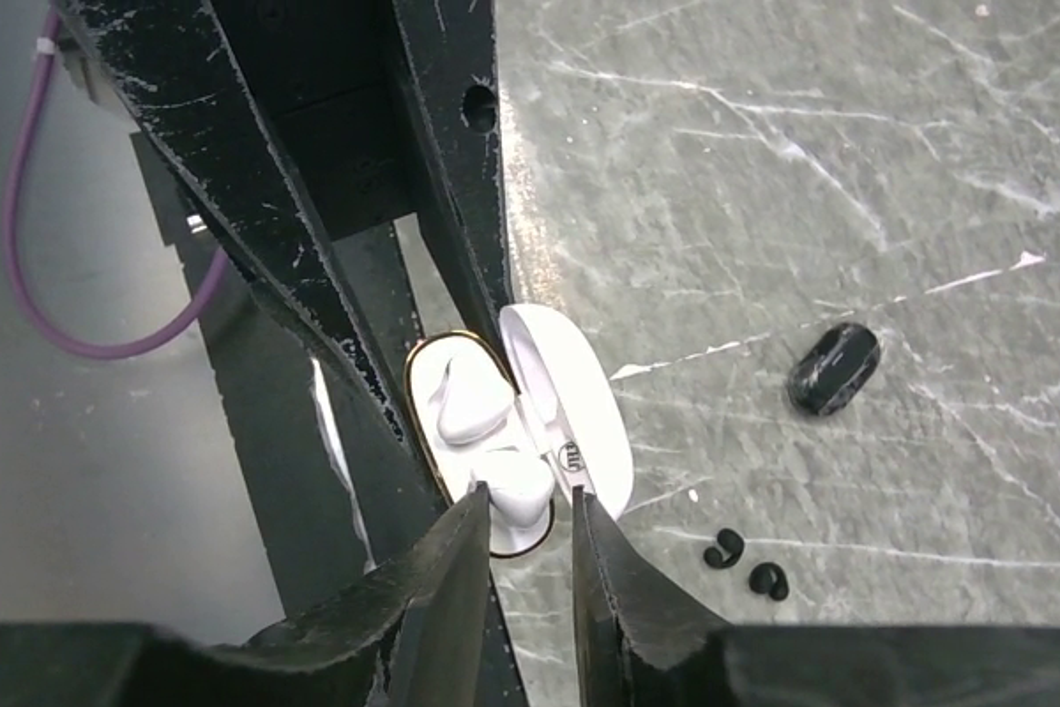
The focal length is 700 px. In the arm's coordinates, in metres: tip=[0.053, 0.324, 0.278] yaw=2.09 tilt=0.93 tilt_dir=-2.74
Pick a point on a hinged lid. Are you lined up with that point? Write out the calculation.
Hinged lid: at (578, 414)
Spot straight below the gripper: (526, 506)
Error right in the image ≈ 0.010 m
Error up in the image ≈ 0.019 m
Image right, in the arm's axes = (cos(yaw), sin(yaw)) = (cos(2.09), sin(2.09)) = (-0.496, 0.868)
Image up, in the arm's axes = (-sin(yaw), cos(yaw)) = (-0.868, -0.496)
Move = error right × image right + error up × image up = 0.010 × (-0.496, 0.868) + 0.019 × (-0.868, -0.496) = (-0.021, -0.001) m
Goal = tip + move = (0.053, 0.324) + (-0.021, -0.001) = (0.032, 0.323) m
Length of the move = √((-0.021)² + (-0.001)²) = 0.021 m
Lined up (within 0.02 m)? 0.021 ≥ 0.02, so no
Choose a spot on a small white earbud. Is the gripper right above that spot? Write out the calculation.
Small white earbud: at (518, 481)
Spot straight below the gripper: (526, 506)
Error right in the image ≈ -0.002 m
Error up in the image ≈ 0.005 m
Image right, in the arm's axes = (cos(yaw), sin(yaw)) = (cos(2.09), sin(2.09)) = (-0.496, 0.868)
Image up, in the arm's axes = (-sin(yaw), cos(yaw)) = (-0.868, -0.496)
Move = error right × image right + error up × image up = -0.002 × (-0.496, 0.868) + 0.005 × (-0.868, -0.496) = (-0.003, -0.004) m
Goal = tip + move = (0.053, 0.324) + (-0.003, -0.004) = (0.050, 0.320) m
Length of the move = √((-0.003)² + (-0.004)²) = 0.005 m
Lined up (within 0.02 m)? 0.005 < 0.02, so yes
